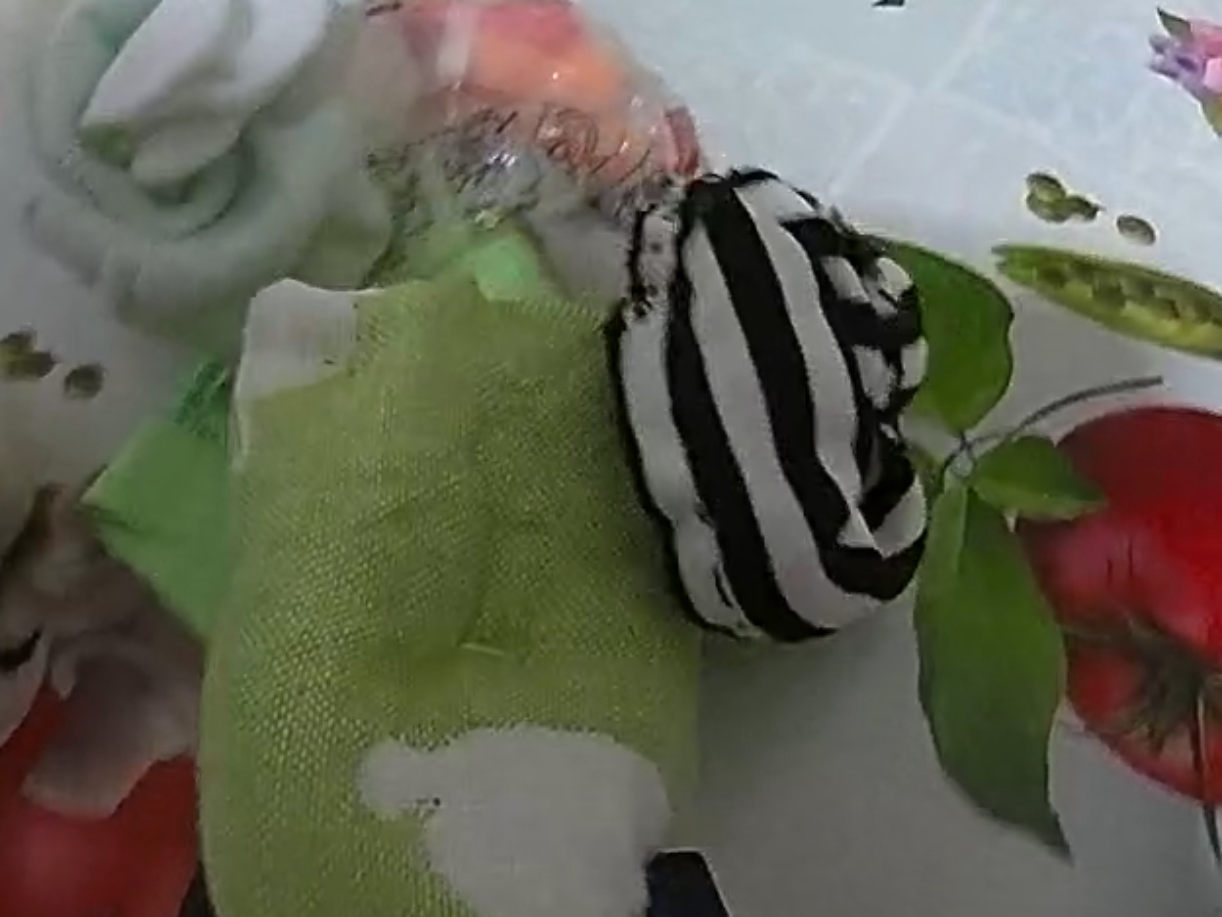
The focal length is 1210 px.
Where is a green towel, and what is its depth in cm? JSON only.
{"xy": [448, 673], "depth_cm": 11.4}
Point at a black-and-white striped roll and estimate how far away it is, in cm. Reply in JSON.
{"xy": [763, 339], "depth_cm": 11.9}
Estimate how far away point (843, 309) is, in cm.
12.3
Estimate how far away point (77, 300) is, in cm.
20.2
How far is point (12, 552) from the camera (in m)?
0.177
